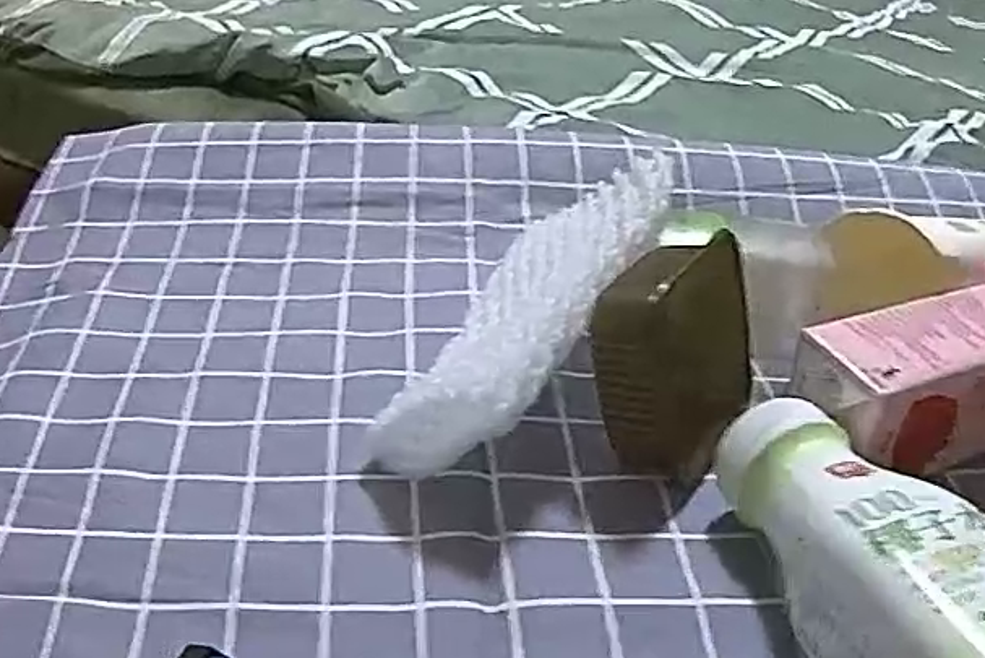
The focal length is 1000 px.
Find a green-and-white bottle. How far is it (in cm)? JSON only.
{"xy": [912, 616], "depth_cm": 21.2}
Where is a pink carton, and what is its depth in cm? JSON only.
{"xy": [938, 371], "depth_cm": 30.1}
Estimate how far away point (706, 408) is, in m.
0.324
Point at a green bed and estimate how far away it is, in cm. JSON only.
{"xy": [489, 15], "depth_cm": 130.7}
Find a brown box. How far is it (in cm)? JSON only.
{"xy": [674, 350], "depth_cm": 29.8}
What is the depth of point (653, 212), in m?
0.337
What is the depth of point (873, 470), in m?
0.262
